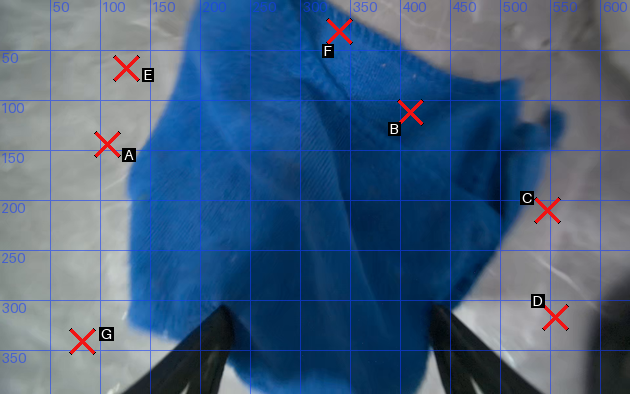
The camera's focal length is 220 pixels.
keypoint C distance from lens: 10.1 centimeters
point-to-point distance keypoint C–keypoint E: 19.6 centimeters
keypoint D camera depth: 11.2 centimeters
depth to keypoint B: 9.4 centimeters
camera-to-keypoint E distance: 9.5 centimeters
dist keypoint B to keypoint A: 13.8 centimeters
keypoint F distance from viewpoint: 8.8 centimeters
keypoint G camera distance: 12.5 centimeters
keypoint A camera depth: 10.2 centimeters
